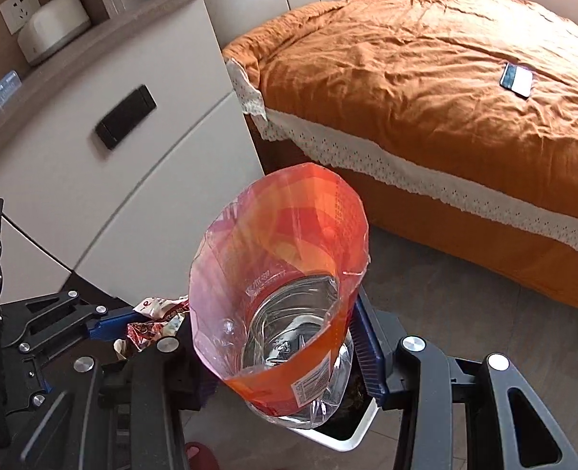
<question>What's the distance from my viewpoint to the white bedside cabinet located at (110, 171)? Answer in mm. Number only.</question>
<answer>265</answer>
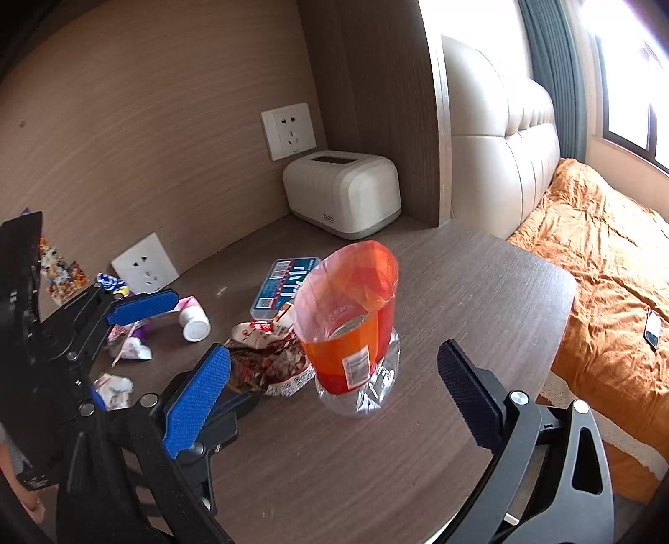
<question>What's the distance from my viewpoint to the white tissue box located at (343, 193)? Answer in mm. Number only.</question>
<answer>288</answer>
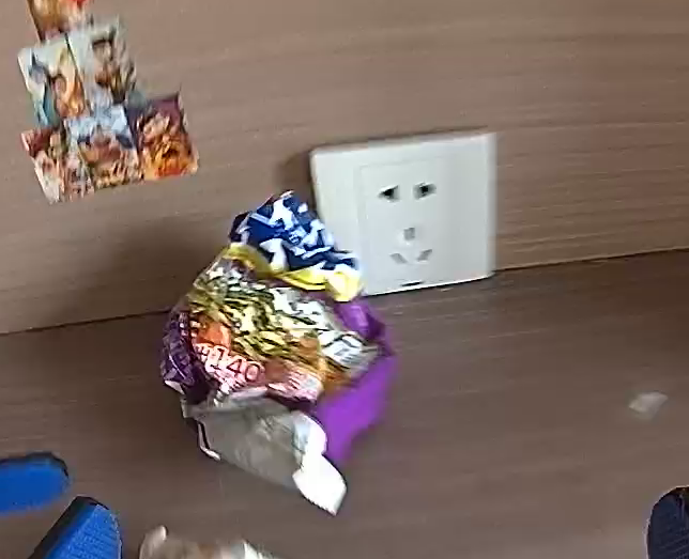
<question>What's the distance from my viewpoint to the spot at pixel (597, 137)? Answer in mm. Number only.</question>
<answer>301</answer>
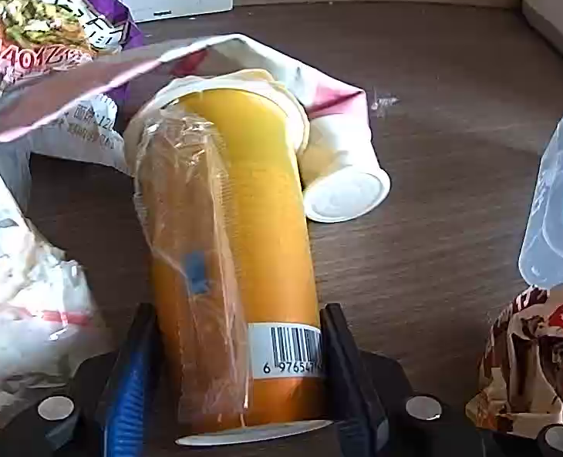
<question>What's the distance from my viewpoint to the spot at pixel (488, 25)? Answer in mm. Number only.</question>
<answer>282</answer>
